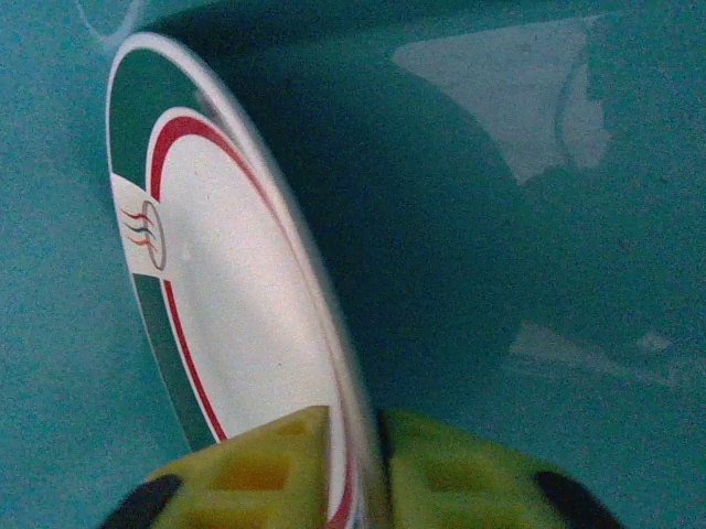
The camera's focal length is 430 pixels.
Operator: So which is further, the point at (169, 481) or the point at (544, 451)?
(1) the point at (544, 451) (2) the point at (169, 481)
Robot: 1
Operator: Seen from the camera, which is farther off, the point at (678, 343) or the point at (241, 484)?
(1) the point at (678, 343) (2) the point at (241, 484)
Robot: 1
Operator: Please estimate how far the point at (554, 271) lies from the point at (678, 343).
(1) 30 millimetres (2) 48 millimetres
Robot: 1
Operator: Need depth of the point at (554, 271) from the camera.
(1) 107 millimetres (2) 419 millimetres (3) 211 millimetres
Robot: 1
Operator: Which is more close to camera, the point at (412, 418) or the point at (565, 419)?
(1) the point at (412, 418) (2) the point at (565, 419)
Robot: 1
